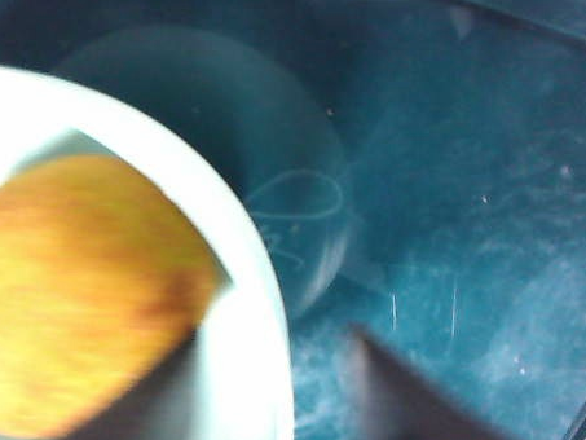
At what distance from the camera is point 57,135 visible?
0.12 metres

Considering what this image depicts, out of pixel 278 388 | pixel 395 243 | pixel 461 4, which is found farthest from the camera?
pixel 395 243

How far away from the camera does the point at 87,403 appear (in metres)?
0.11

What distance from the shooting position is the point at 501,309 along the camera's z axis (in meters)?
0.14

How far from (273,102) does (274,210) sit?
0.03 metres

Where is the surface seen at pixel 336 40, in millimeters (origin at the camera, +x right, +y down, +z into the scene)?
(10, -40, 128)

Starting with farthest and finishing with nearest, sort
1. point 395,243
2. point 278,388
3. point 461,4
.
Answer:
point 395,243 > point 461,4 > point 278,388

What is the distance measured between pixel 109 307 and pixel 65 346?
0.01 metres

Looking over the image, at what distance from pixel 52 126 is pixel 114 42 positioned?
0.03m

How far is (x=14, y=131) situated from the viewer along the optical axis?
0.12 m

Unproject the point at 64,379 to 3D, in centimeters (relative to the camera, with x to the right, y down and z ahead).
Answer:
(-4.2, 2.9, 10.6)

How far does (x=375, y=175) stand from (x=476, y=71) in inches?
1.23

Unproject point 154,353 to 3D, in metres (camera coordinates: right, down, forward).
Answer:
(-0.025, 0.024, 0.107)

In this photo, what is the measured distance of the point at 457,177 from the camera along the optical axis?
0.14 meters

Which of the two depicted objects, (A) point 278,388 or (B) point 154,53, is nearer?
(A) point 278,388

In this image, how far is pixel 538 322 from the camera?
0.470ft

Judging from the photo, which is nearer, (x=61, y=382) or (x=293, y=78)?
(x=61, y=382)

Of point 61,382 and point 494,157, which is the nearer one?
point 61,382

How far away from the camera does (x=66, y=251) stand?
0.336 feet

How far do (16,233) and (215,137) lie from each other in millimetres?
53

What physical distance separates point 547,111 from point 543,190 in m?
0.02

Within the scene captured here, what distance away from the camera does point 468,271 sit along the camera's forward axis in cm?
14.2

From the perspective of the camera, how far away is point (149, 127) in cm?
12.0
